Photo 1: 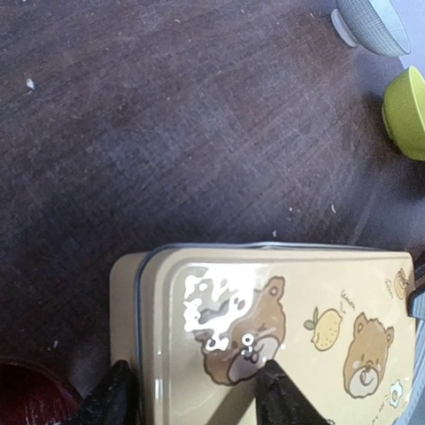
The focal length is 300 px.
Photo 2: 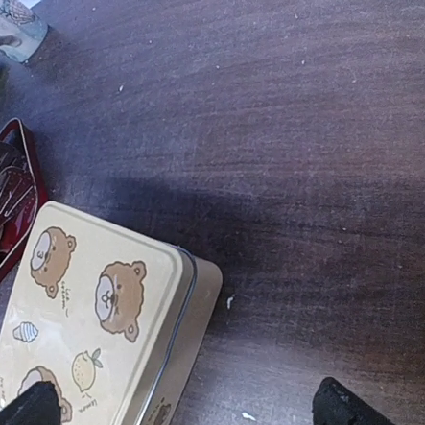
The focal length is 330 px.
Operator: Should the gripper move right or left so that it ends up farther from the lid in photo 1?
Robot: left
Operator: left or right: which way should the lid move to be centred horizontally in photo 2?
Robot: right
